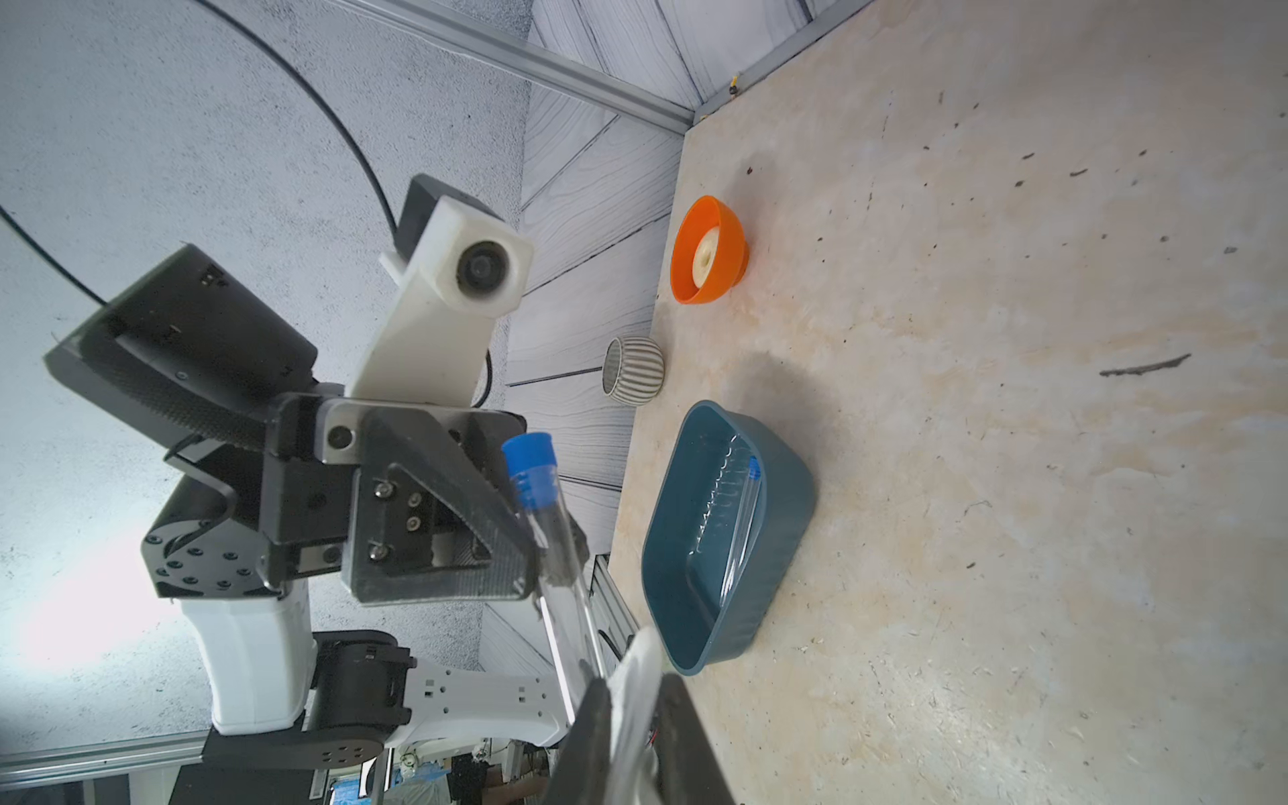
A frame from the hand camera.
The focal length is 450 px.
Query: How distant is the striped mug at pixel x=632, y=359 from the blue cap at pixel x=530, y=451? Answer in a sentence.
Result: Measured in 3D, the distance from the blue cap at pixel x=530, y=451 to the striped mug at pixel x=632, y=359 is 503 millimeters.
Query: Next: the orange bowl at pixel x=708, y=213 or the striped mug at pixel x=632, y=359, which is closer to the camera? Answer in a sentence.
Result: Out of the orange bowl at pixel x=708, y=213 and the striped mug at pixel x=632, y=359, closest to the camera is the orange bowl.
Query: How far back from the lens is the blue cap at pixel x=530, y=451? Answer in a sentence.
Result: Relative to the camera, the blue cap at pixel x=530, y=451 sits at a depth of 138 millimeters.
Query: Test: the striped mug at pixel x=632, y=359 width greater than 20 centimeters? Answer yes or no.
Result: no
